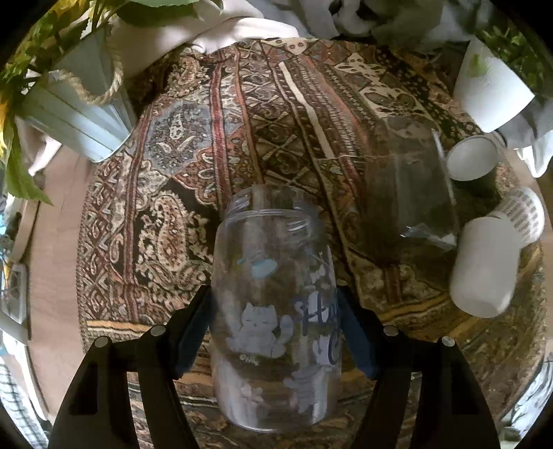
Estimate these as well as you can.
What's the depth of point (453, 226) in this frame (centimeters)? I'd say 9.7 centimeters.
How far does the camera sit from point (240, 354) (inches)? About 3.0 inches from the camera.
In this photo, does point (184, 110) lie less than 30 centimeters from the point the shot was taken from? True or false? true
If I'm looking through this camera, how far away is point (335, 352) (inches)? Approximately 3.2 inches.
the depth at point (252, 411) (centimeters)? About 6.5 centimeters from the camera.
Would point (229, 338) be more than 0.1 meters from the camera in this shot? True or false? false
